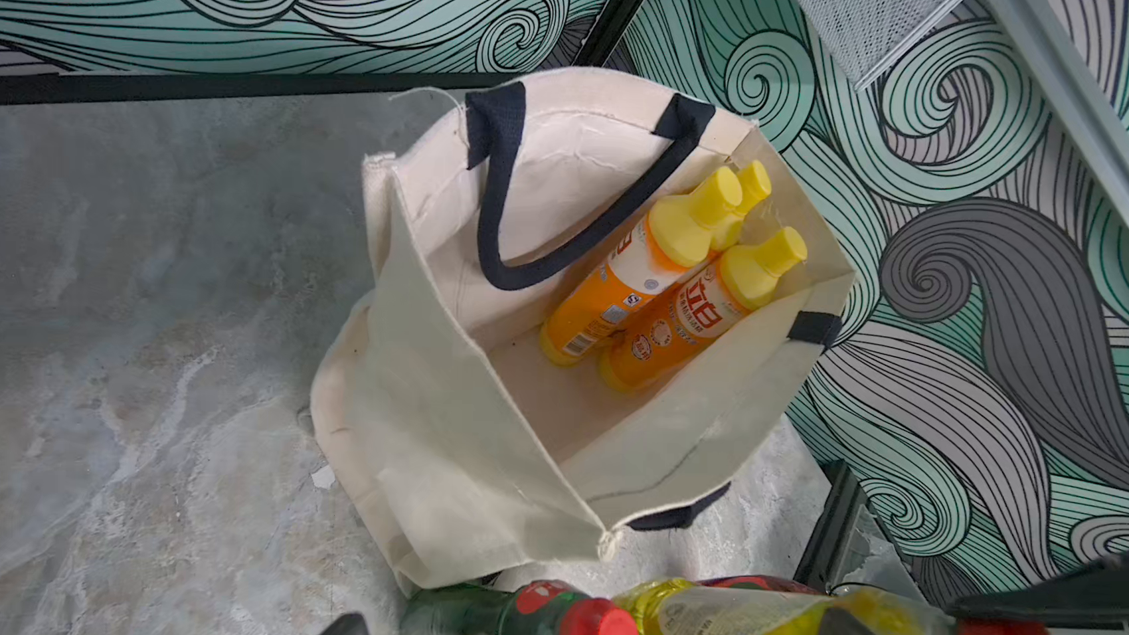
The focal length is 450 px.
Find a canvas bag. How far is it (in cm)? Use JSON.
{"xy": [496, 464], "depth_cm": 16.7}
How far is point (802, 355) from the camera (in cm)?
29.7
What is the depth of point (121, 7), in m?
0.332
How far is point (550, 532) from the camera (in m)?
0.168
